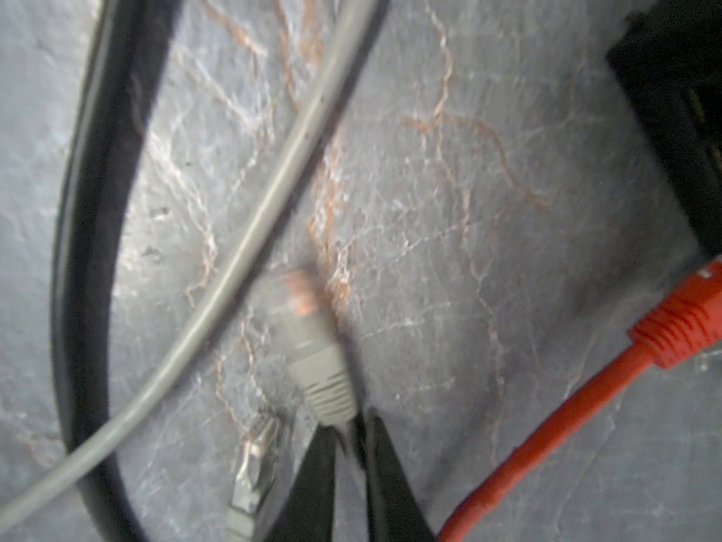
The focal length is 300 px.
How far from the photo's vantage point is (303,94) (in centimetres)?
6.6

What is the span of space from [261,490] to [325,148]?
89mm

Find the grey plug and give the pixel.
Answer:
(322,375)

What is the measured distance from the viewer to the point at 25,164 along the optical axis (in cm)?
6.3

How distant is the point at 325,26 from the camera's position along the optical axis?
2.48 inches

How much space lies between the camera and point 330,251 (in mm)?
79

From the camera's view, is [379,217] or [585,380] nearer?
[379,217]

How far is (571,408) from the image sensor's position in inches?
3.50

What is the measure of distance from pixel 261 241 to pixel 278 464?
0.228ft

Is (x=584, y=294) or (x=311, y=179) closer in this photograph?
(x=311, y=179)

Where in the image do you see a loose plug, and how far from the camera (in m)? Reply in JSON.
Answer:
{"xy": [252, 469], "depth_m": 0.083}

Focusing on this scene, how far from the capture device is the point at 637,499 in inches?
5.03

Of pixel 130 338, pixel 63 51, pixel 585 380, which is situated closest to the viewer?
pixel 63 51

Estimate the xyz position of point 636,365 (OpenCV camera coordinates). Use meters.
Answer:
(0.072, 0.023, 0.084)

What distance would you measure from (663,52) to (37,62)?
0.128 metres

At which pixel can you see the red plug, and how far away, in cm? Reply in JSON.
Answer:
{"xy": [698, 323], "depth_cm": 7.9}

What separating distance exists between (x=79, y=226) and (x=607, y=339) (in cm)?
14.7

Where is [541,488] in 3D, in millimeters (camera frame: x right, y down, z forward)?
(66, 75, 118)

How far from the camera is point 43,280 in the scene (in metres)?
0.071

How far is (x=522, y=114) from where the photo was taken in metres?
0.074
